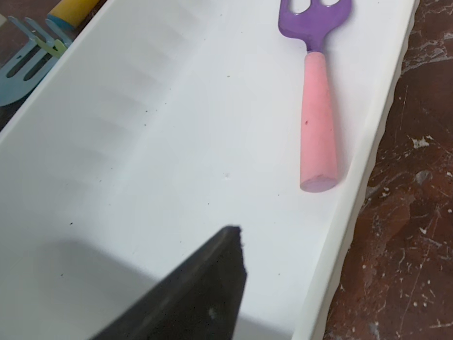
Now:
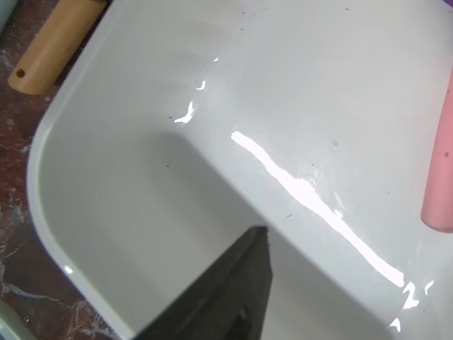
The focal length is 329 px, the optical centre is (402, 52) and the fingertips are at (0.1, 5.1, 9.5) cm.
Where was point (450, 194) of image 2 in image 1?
[317, 150]
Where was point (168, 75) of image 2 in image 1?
[68, 178]
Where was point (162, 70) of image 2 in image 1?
[61, 175]
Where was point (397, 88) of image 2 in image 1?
[272, 109]
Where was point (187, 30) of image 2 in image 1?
[87, 135]
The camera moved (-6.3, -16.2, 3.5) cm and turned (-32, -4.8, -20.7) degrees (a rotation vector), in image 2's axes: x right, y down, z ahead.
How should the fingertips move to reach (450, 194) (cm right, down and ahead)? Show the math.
Match in image 1: (317, 150)
Lens distortion: small
Corrected for the turn = (317, 150) rotated by (32, 4.8, 20.7) degrees = (350, -67)
Shift in y = -67 − 194 = -261 px
Pixels from centre = -67 − 52 = -119 px
Depth = (focal length × move down − pixels from centre × move ahead) / shift = (329 × (-16.2) − (-119) × 3.5) / (-261) = (-5329.8 − (-416.5)) / (-261) = -4913.3 / (-261) = 18.8 cm
Right of the camera ≈ 2.8 cm
Down from the camera ≈ 7.6 cm
From the fingertips = (right, down, depth) − fingertips = (2.8, 7.6, 18.8) − (0.1, 5.1, 9.5) = (2.7, 2.5, 9.3) cm
If I closed now, would that point be between the fingertips? no
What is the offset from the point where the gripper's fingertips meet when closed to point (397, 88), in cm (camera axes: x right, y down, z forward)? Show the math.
Match in image 1: (272, 109)
Lens distortion: small
Corrected for the turn = (272, 109) rotated by (32, 4.8, 20.7) degrees = (314, -127)
Shift in y = -127 − 88 = -215 px
Pixels from centre = -127 − 52 = -179 px
Depth = (focal length × move down − pixels from centre × move ahead) / shift = (329 × (-16.2) − (-179) × 3.5) / (-215) = (-5329.8 − (-626.5)) / (-215) = -4703.3 / (-215) = 21.9 cm
Right of the camera ≈ -0.3 cm
Down from the camera ≈ 2.2 cm
From the fingertips = (right, down, depth) − fingertips = (-0.3, 2.2, 21.9) − (0.1, 5.1, 9.5) = (-0.4, -2.9, 12.4) cm
If I closed now, would that point be between the fingertips? no
